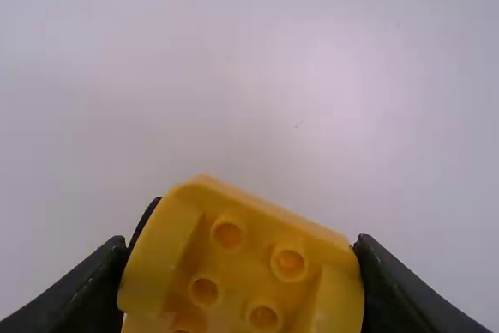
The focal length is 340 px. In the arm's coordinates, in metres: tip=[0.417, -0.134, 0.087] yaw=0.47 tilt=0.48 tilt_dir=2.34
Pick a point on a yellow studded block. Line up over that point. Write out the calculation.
Yellow studded block: at (242, 268)
Going straight down, the gripper lands at: (233, 256)
Offset right in the image ~ 0.004 m
Offset up in the image ~ 0.000 m
Image right, in the arm's axes = (cos(yaw), sin(yaw)) = (cos(0.47), sin(0.47)) = (0.892, 0.453)
Image up, in the arm's axes = (-sin(yaw), cos(yaw)) = (-0.453, 0.892)
Move = offset right * image right + offset up * image up = 0.004 * (0.892, 0.453) + 0.000 * (-0.453, 0.892) = (0.004, 0.002) m
Goal = tip + move = (0.417, -0.134) + (0.004, 0.002) = (0.421, -0.132) m
Distance to move = sqrt(0.004**2 + 0.002**2) = 0.004 m
Lined up already (within 0.02 m)? 0.004 < 0.02, so yes
